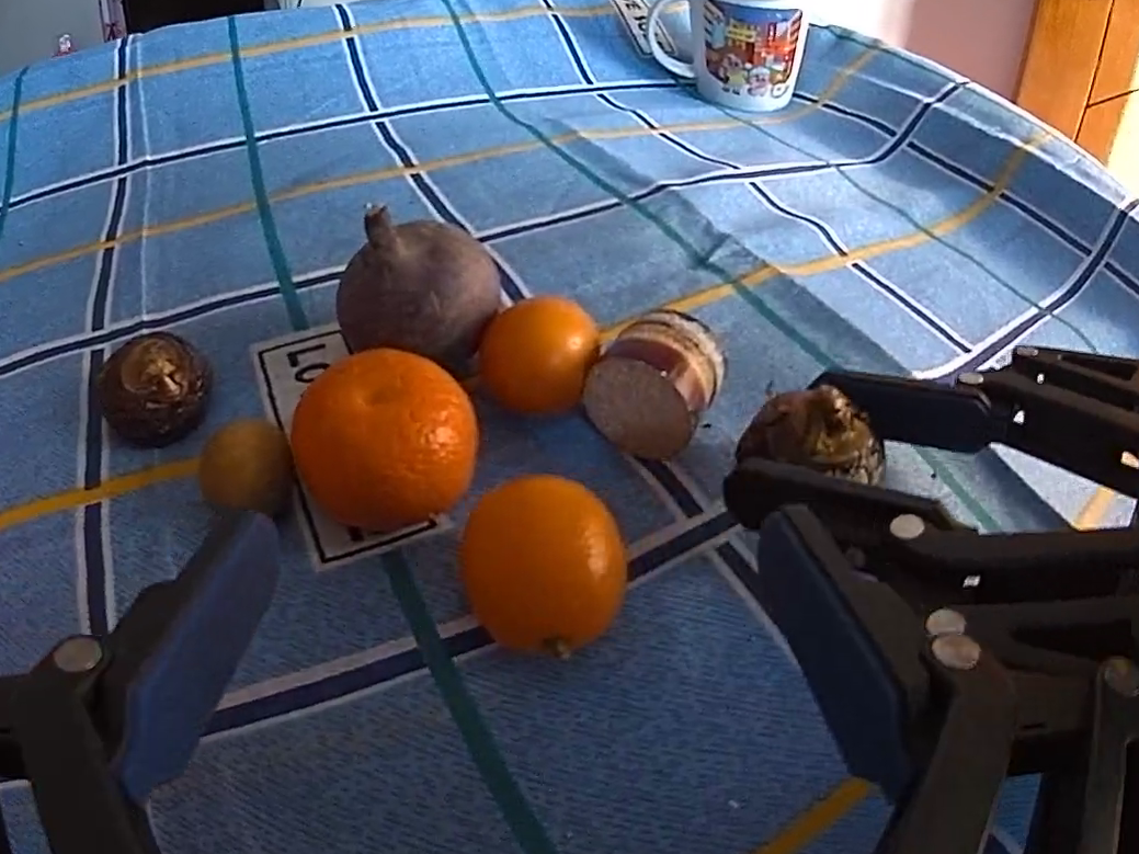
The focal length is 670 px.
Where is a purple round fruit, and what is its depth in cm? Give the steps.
Pixel: (420, 294)
Opposite edges: (342, 273), (497, 313)
Span in the image = √((497 - 342)² + (313 - 273)²) = 160 px
True span ≈ 4.8 cm
Depth = focal length × true span / span in the image = 670 × 4.8 / 160 = 20.1 cm
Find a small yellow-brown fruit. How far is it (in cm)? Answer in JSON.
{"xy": [243, 466], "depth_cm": 15.2}
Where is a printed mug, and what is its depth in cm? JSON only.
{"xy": [742, 34], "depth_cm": 40.1}
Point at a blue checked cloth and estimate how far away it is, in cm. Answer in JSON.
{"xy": [755, 197], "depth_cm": 31.6}
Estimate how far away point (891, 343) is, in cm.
22.5
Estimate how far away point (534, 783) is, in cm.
11.3
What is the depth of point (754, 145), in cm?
38.1
